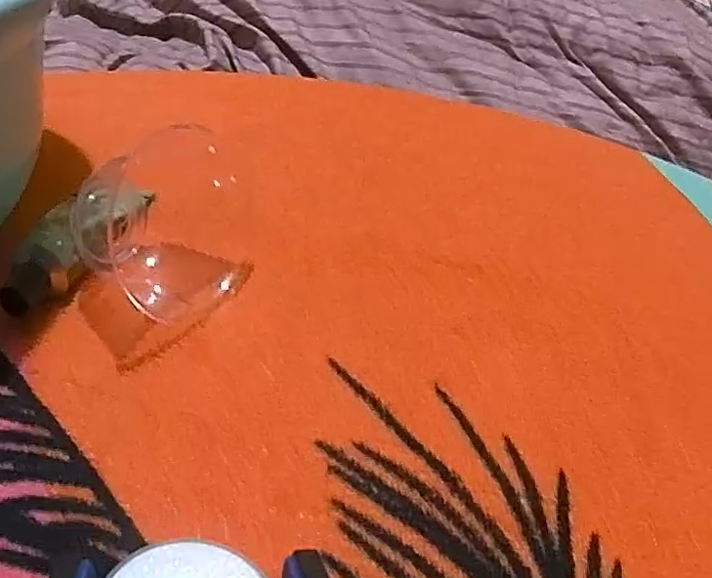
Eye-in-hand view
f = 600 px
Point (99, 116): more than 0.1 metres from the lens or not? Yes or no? Yes.
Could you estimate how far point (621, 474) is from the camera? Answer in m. 0.153 metres.
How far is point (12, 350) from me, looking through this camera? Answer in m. 0.153 metres.
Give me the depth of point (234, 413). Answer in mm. 148 millimetres.
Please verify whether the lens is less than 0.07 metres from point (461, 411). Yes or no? No.
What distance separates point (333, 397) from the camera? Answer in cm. 15.7 centimetres.
